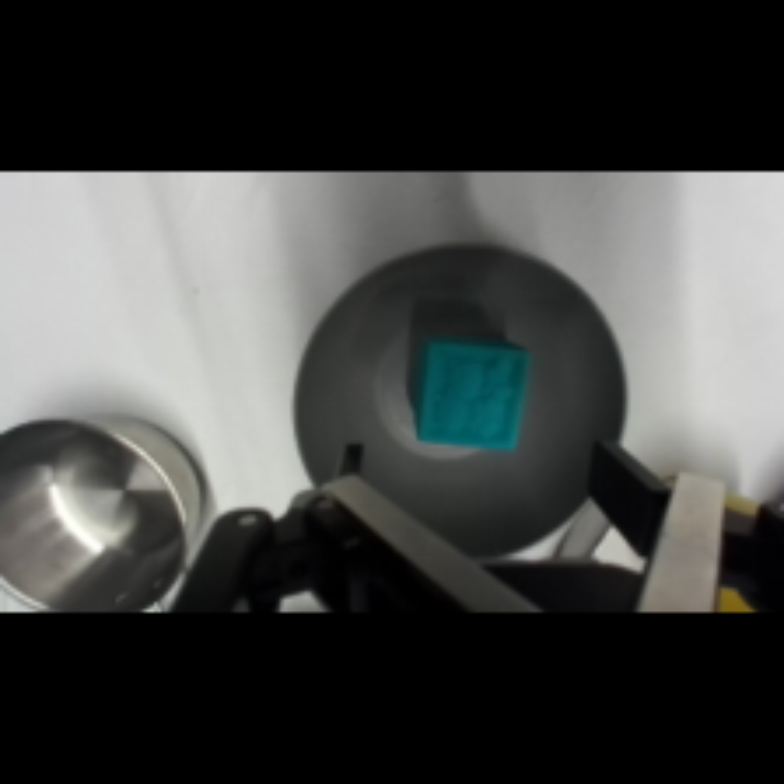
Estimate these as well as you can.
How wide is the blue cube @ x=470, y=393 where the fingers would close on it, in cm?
About 5.4 cm.
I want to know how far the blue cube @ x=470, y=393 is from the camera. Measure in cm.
About 21.5 cm.
